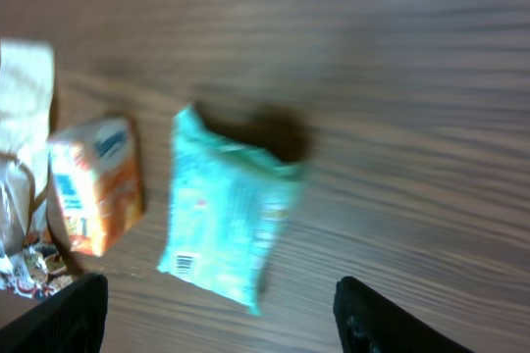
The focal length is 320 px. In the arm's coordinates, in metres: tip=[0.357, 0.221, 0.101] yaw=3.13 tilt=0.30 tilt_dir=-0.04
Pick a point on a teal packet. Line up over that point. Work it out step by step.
Teal packet: pixel (236, 186)
Spot straight below the gripper: (268, 186)
Error right in the picture ≈ -0.018 m
Error up in the picture ≈ -0.004 m
Picture right, in the arm's axes = (cos(yaw), sin(yaw)) = (cos(3.13), sin(3.13)) = (-1.000, 0.012)
Picture up, in the arm's axes = (-sin(yaw), cos(yaw)) = (-0.012, -1.000)
Move = error right × picture right + error up × picture up = -0.018 × (-1.000, 0.012) + (-0.004) × (-0.012, -1.000) = (0.018, 0.004) m
Target = tip + move = (0.357, 0.221) + (0.018, 0.004) = (0.375, 0.225) m
Distance to move = √(0.018² + 0.004²) = 0.018 m
Lined up already (within 0.02 m)? 0.018 < 0.02, so yes
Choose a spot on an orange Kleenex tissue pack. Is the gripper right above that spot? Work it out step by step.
Orange Kleenex tissue pack: pixel (95, 176)
Spot straight below the gripper: (268, 186)
Error right in the picture ≈ -0.093 m
Error up in the picture ≈ -0.001 m
Picture right, in the arm's axes = (cos(yaw), sin(yaw)) = (cos(3.13), sin(3.13)) = (-1.000, 0.012)
Picture up, in the arm's axes = (-sin(yaw), cos(yaw)) = (-0.012, -1.000)
Move = error right × picture right + error up × picture up = -0.093 × (-1.000, 0.012) + (-0.001) × (-0.012, -1.000) = (0.093, 0.000) m
Target = tip + move = (0.357, 0.221) + (0.093, 0.000) = (0.450, 0.221) m
Distance to move = √(0.093² + 0.000²) = 0.093 m
Lined up (within 0.02 m)? 0.093 ≥ 0.02, so no
